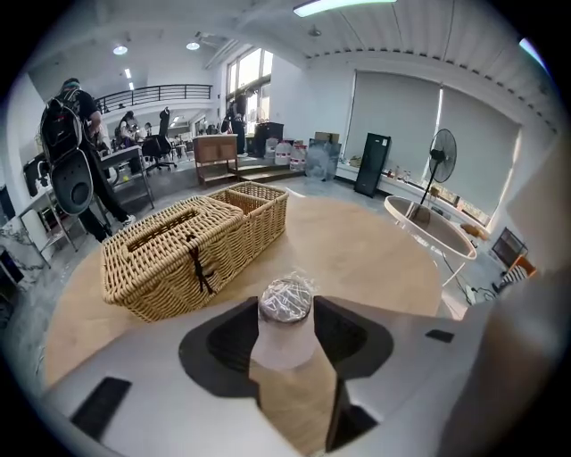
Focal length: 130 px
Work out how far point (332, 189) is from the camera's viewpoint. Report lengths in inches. 91.5 inches
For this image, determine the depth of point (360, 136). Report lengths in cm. 238.4 centimetres
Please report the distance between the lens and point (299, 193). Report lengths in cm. 198.5 centimetres
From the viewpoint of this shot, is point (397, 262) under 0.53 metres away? yep
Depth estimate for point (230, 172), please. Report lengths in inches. 90.7 inches
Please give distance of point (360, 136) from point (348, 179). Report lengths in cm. 103.2 centimetres
